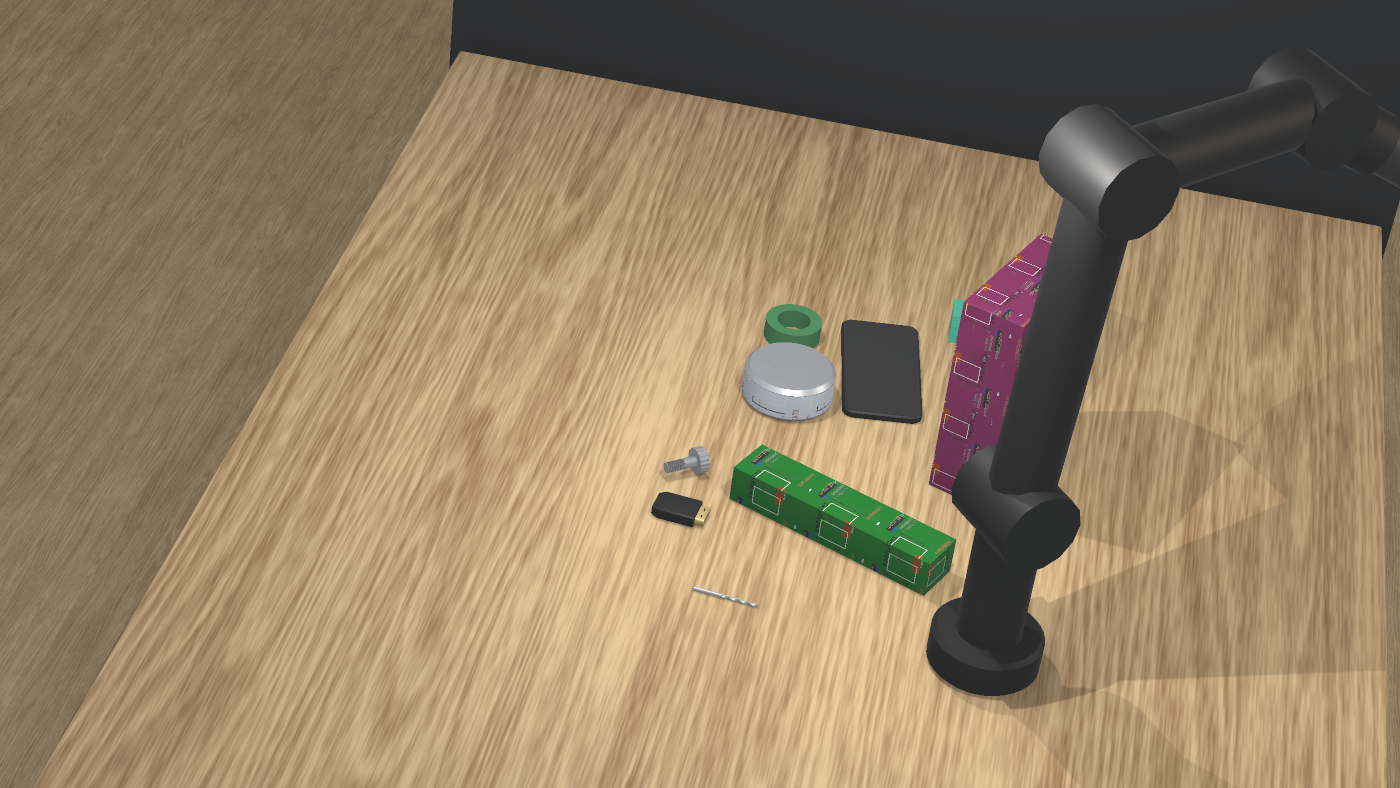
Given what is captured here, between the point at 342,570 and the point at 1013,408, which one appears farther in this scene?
the point at 342,570

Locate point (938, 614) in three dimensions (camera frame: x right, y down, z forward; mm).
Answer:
(197, 182, 2303)

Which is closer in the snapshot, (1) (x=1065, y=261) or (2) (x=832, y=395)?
(1) (x=1065, y=261)

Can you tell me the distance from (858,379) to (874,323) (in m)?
0.099

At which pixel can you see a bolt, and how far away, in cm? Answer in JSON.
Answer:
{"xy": [692, 461], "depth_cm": 247.2}

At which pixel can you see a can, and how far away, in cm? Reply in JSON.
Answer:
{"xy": [788, 381], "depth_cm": 255.4}

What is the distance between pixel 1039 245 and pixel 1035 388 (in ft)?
1.226

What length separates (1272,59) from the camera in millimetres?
2249

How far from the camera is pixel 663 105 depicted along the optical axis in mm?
3017

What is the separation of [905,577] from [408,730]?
1.522 feet

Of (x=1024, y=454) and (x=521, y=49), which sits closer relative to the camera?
(x=1024, y=454)

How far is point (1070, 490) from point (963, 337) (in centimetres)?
20.7

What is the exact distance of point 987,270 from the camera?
2813 millimetres

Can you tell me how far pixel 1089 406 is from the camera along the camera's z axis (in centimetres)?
263.5

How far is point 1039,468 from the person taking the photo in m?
2.167

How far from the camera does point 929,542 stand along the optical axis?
2378mm

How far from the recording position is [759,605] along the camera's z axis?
2343 millimetres

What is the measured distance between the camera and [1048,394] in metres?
2.129

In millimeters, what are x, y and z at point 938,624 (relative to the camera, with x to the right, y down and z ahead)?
(196, 189, 2292)
